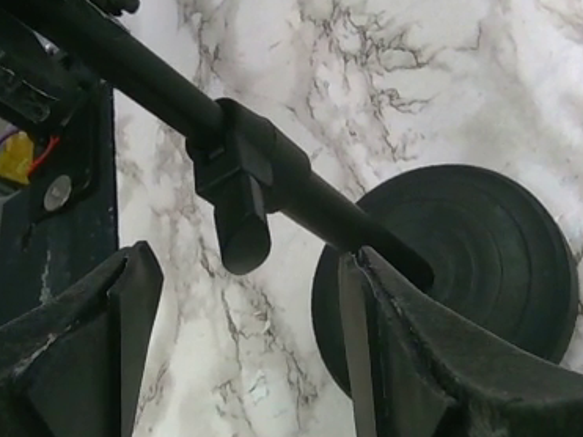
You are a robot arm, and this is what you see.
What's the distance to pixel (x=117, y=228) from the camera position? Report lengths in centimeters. 41.3 cm.
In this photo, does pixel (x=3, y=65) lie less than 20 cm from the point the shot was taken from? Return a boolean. True
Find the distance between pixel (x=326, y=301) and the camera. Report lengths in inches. 11.1 in.
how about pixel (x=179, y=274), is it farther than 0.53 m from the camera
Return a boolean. False
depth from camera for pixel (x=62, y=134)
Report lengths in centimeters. 48.7 cm.
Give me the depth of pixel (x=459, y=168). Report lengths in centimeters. 26.9 cm.
